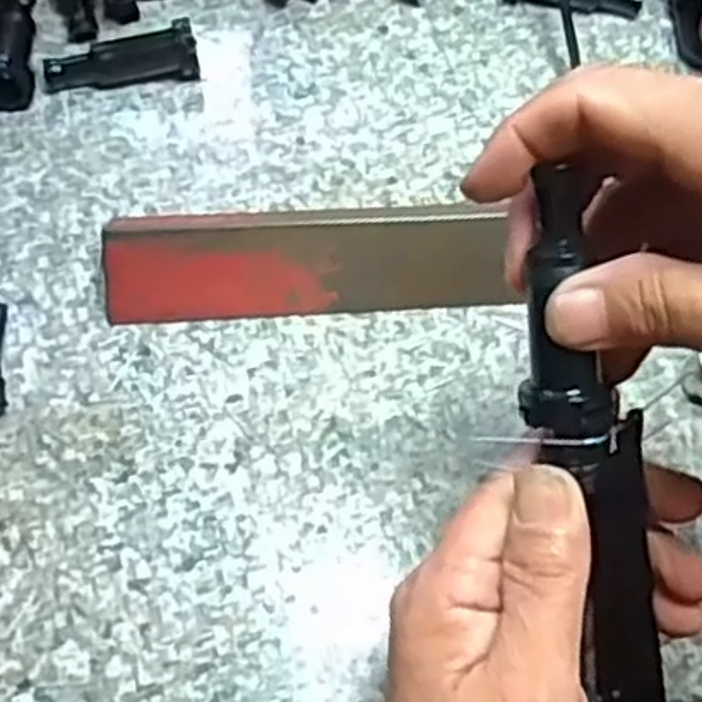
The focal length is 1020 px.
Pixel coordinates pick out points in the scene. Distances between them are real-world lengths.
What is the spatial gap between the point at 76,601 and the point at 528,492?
0.160 m

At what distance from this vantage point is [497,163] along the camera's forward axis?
24.5 centimetres

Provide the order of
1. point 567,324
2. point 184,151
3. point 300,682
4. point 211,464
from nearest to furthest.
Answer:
1. point 567,324
2. point 300,682
3. point 211,464
4. point 184,151

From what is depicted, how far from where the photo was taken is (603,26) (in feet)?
1.617

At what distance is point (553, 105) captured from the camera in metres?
0.232

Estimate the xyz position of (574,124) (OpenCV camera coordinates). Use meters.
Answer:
(0.052, -0.052, 0.230)

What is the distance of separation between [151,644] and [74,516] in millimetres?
52

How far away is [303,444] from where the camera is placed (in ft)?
1.204

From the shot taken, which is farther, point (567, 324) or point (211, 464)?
point (211, 464)

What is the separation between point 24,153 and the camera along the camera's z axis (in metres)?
0.428

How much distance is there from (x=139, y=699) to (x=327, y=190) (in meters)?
0.212

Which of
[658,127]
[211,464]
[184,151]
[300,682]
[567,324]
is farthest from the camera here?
[184,151]

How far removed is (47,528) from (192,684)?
0.072 metres

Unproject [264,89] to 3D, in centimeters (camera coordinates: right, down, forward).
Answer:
(-3.9, -11.8, 45.4)

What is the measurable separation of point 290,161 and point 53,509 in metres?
0.176

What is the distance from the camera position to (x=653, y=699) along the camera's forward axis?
1.006 ft

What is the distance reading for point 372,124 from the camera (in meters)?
0.449

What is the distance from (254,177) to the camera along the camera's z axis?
429 millimetres

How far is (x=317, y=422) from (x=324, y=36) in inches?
8.00

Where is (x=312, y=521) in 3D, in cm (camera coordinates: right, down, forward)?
(-1.3, 5.8, 35.3)

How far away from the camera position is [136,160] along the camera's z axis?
43.1 cm

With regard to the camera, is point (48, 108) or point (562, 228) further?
point (48, 108)

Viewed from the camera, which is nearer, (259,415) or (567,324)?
(567,324)
